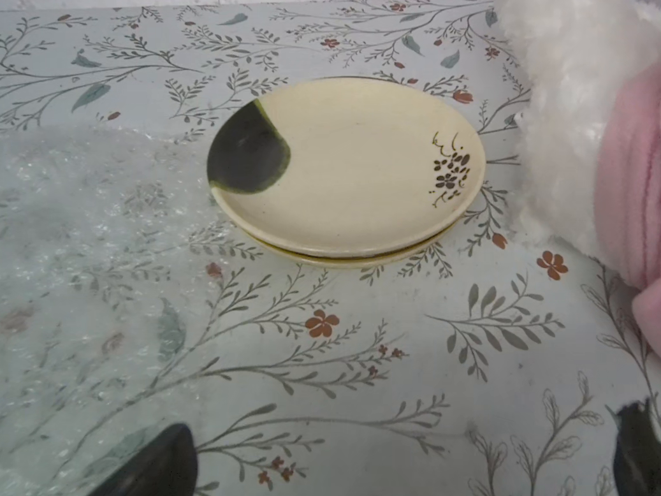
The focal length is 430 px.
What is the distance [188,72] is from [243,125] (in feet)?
0.38

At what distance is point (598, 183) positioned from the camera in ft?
0.53

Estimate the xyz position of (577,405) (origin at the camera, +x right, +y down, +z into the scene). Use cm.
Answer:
(11.1, 6.6, 18.0)

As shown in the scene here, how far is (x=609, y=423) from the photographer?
17.4 cm

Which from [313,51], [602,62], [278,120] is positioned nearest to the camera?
[602,62]

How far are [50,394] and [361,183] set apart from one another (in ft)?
0.57

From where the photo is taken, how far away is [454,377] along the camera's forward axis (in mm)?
193

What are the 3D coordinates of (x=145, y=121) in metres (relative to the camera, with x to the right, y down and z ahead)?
(-0.122, -0.082, 0.314)

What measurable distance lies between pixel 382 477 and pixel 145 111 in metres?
0.27

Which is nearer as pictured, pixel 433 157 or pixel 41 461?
pixel 41 461

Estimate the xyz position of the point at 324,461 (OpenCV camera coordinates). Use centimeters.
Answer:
(0.0, 7.8, 18.1)

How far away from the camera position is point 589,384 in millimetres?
184

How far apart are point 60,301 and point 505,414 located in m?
0.21

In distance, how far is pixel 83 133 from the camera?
309 mm

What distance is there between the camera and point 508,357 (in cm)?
19.5

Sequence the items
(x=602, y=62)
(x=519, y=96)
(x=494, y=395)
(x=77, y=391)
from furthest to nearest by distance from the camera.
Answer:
(x=519, y=96)
(x=77, y=391)
(x=494, y=395)
(x=602, y=62)

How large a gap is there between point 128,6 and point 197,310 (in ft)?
1.07

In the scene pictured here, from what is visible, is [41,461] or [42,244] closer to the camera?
[41,461]

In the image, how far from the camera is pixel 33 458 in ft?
0.64

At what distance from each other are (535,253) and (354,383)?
0.394 feet

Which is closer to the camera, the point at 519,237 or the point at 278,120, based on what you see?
the point at 519,237

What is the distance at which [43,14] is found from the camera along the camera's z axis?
406mm

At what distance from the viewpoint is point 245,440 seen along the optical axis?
0.619ft
